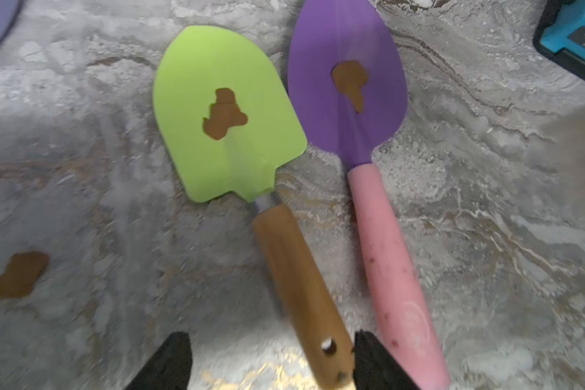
If a perception system reported the purple trowel at (347, 84)'s side relative to the gripper in the camera view with left and right swapped by a bug, which side would it report, left or right?

left

To move the view from the green hand trowel at (231, 130) over to the purple trowel at (347, 84), should the camera pan left or right?

right

